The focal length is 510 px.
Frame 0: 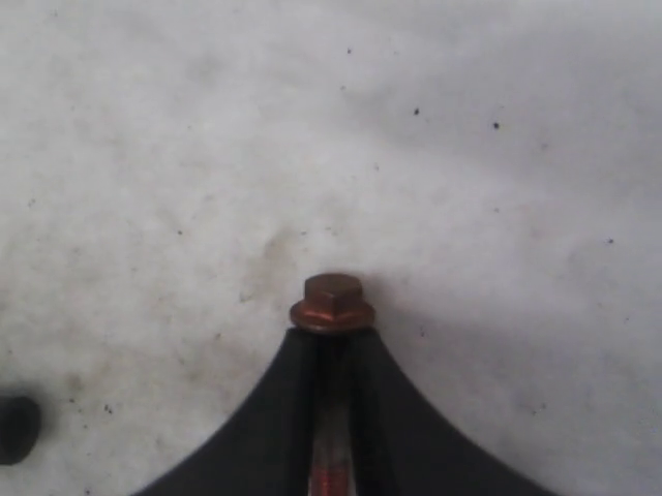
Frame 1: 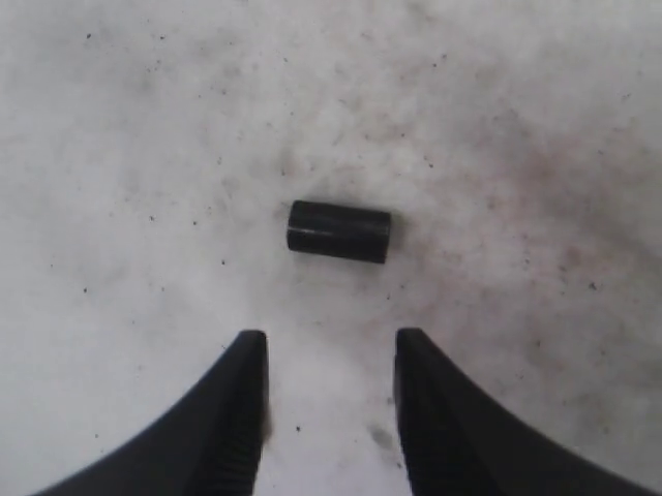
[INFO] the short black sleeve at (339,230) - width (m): 0.017
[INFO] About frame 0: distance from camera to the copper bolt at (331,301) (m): 0.111
